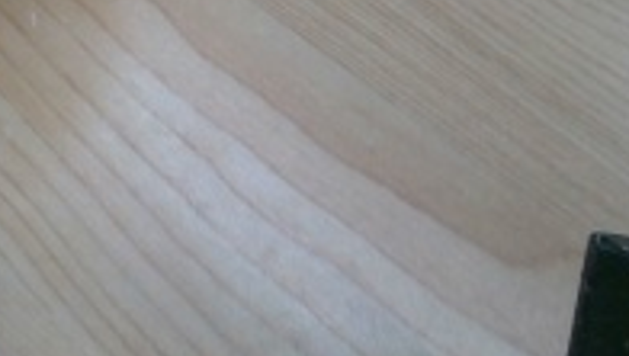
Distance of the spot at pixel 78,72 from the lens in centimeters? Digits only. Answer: 16.5
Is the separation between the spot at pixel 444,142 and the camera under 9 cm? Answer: no
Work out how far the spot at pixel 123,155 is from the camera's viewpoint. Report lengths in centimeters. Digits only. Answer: 15.6
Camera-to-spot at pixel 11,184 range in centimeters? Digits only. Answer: 15.1
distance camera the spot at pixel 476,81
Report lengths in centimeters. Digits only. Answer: 16.7
